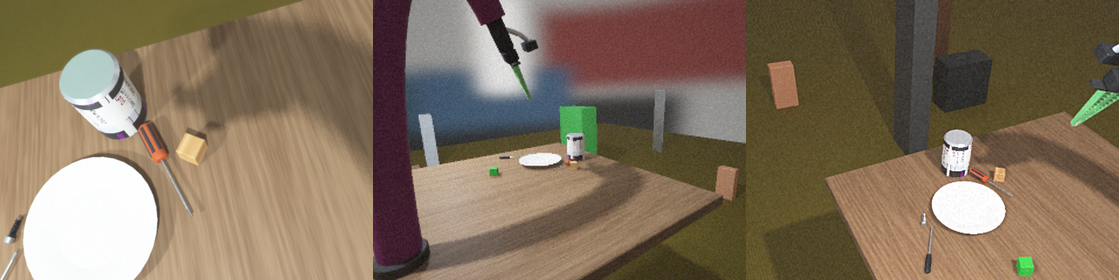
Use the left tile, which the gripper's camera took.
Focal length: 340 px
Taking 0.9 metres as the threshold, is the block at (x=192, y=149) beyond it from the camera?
No

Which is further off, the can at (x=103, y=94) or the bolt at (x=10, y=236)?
My answer is the bolt.

